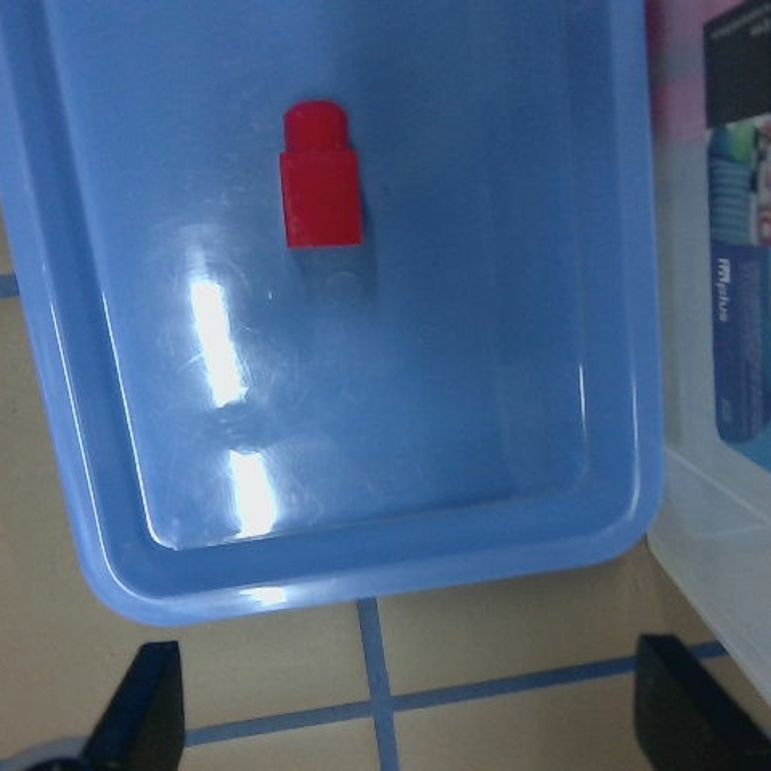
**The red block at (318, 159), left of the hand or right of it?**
left

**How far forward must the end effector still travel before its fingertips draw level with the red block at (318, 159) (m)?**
0.149 meters

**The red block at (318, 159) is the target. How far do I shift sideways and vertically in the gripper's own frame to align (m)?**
left by 0.025 meters, up by 0.132 meters

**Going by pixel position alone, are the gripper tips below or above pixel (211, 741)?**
above

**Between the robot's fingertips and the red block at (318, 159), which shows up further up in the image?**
the red block at (318, 159)

